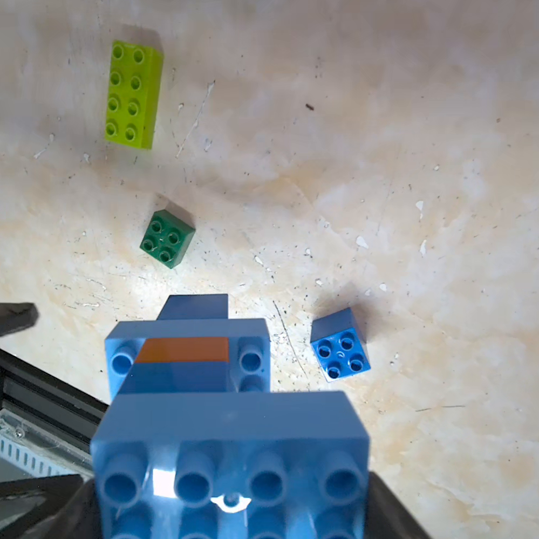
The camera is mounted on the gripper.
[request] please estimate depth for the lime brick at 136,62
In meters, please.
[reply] The lime brick at 136,62 sits about 0.253 m away.
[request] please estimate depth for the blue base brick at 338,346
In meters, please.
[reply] The blue base brick at 338,346 sits about 0.252 m away.
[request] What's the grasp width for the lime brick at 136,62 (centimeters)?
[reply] Just about 3.6 cm.
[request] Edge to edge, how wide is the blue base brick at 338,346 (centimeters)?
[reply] Roughly 3.1 cm.
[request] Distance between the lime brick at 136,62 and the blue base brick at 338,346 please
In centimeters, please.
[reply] Around 23.1 cm.
